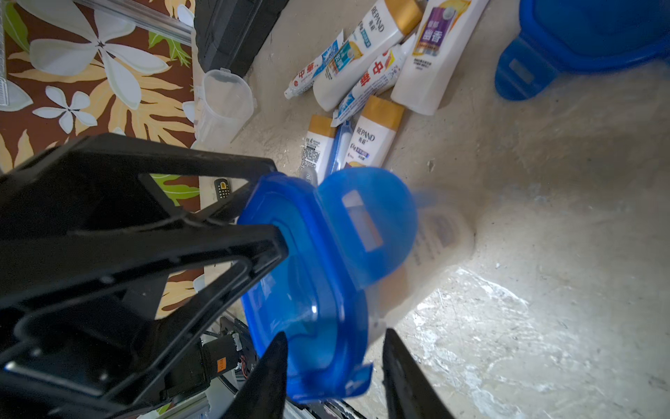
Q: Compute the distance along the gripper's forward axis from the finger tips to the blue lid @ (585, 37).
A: Approx. 89 millimetres.
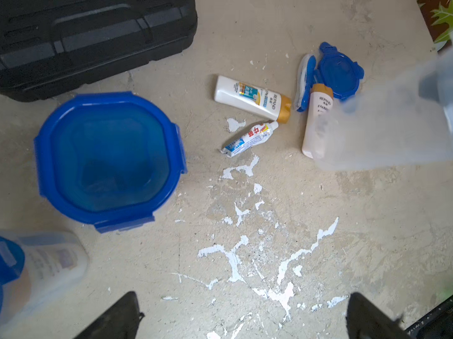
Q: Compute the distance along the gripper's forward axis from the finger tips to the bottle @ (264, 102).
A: Approx. 274 millimetres.
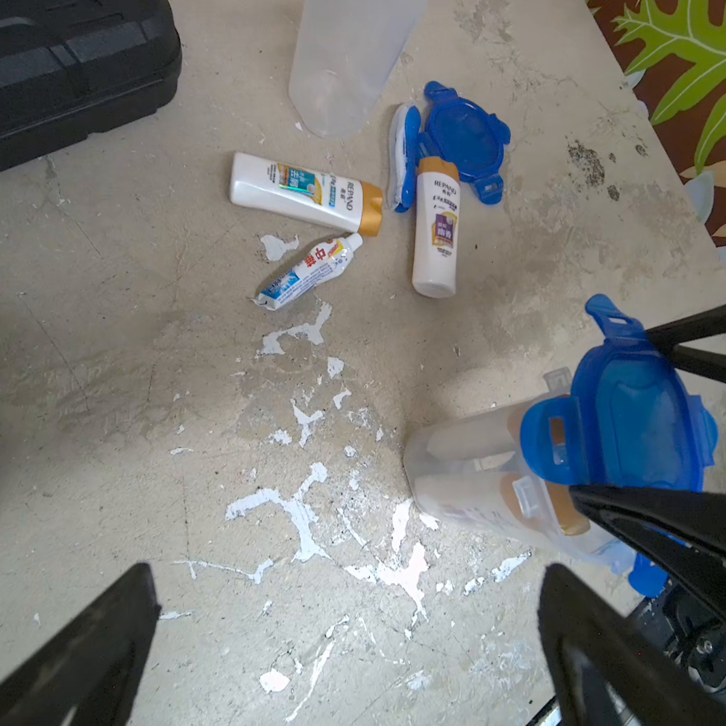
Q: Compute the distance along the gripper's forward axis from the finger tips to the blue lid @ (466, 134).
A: Approx. 393 millimetres.
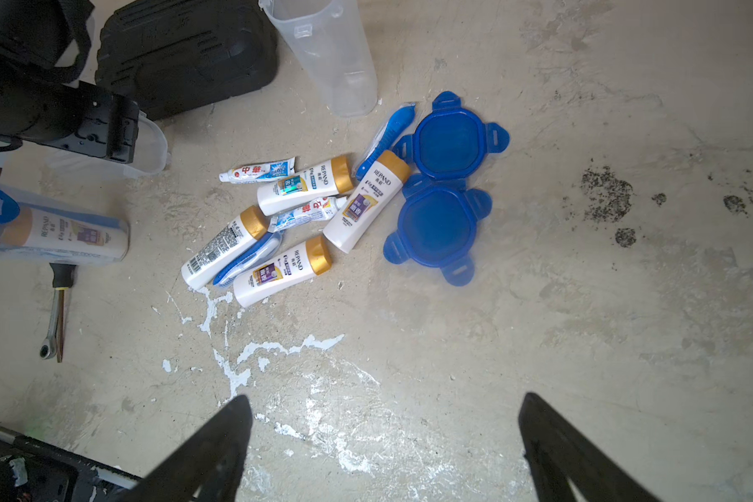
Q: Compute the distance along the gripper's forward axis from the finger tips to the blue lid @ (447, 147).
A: Approx. 282 millimetres.
